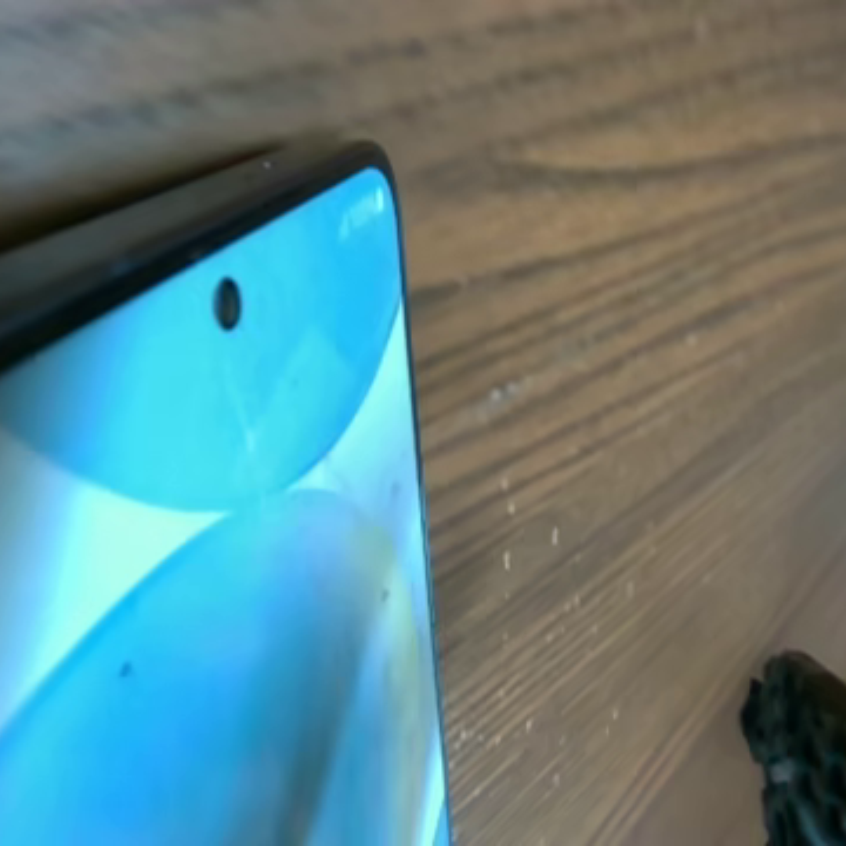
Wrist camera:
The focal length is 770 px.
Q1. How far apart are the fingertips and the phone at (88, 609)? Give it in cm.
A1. Around 5.1 cm.

